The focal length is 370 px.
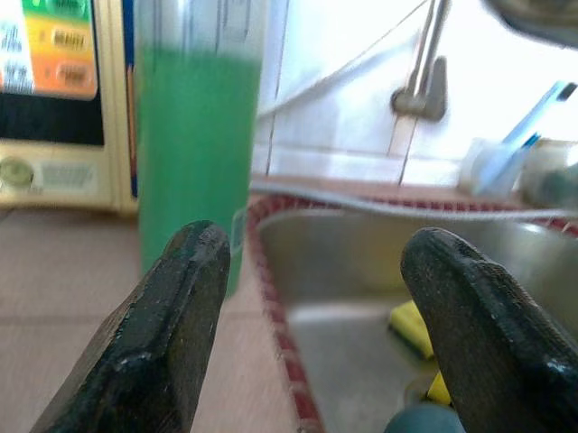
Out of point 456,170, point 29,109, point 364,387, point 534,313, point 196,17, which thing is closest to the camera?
point 534,313

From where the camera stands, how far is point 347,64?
0.425 meters

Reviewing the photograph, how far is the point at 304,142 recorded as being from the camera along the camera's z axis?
452mm

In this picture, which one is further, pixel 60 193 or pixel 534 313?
pixel 60 193

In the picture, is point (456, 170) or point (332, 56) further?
point (456, 170)

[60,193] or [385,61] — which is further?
[385,61]

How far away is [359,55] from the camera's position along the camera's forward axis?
0.426m

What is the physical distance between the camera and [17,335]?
0.168 metres

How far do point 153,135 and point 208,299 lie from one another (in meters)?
0.116

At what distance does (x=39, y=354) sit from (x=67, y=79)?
0.494ft

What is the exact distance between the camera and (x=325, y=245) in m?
0.412

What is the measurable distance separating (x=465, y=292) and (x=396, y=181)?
45.6 cm

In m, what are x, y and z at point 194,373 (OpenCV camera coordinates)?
(-0.019, 0.032, 0.072)

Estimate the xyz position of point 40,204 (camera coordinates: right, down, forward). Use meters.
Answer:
(-0.166, -0.006, 0.240)

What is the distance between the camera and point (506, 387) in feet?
0.200

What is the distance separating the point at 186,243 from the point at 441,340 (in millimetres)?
62

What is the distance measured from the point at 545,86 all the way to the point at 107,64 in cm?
56.0

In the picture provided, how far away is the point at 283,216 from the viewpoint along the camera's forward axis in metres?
0.372

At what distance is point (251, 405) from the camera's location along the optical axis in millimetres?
153

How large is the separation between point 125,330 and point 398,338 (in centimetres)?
44.0

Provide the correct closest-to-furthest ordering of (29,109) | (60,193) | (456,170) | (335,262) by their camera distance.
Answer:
(29,109) → (60,193) → (335,262) → (456,170)

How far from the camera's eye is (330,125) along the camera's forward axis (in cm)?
45.2

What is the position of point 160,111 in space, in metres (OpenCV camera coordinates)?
(-0.059, -0.046, 0.163)
